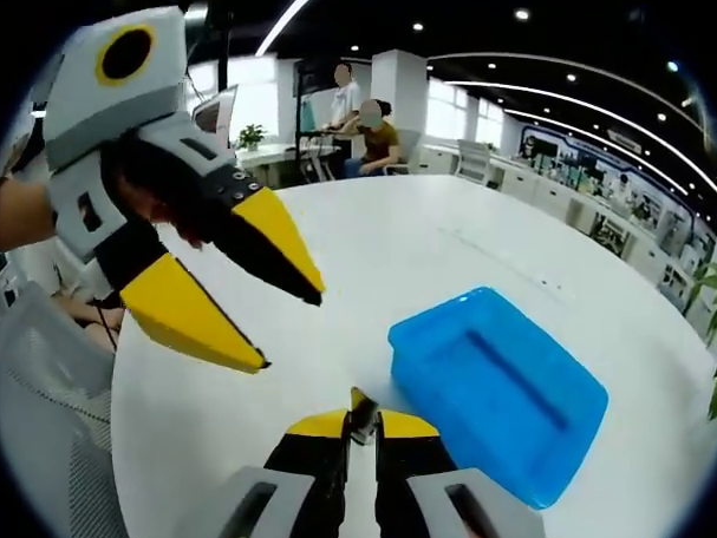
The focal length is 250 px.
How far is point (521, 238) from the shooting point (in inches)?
18.44

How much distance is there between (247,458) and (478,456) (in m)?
0.158

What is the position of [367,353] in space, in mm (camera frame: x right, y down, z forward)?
(9, 77, 219)

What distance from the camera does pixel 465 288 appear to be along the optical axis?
306 mm

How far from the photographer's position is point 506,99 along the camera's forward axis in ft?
12.854

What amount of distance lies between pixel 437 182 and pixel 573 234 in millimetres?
517

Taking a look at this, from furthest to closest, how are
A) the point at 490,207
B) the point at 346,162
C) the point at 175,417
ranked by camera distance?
the point at 346,162
the point at 490,207
the point at 175,417

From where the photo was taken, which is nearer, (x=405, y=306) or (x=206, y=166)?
(x=206, y=166)

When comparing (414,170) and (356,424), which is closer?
(356,424)

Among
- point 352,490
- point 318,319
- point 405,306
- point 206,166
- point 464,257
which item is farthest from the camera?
point 464,257

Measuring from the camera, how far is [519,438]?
0.134 m

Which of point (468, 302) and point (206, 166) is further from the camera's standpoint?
point (468, 302)

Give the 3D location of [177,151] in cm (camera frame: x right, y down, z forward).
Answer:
(-7.7, -5.2, 7.8)

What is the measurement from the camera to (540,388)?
16.3 centimetres

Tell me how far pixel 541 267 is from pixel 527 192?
7.337ft

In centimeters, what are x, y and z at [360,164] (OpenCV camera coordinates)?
(1.8, -88.5, 198.3)

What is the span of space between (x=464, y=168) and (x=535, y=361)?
2933mm

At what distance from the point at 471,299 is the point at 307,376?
0.162 metres

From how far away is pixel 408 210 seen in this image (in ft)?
1.798

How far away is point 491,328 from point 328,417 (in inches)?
7.47

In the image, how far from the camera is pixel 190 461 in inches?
4.43

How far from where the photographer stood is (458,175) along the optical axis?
269.1cm

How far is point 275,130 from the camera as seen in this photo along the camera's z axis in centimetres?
366.4
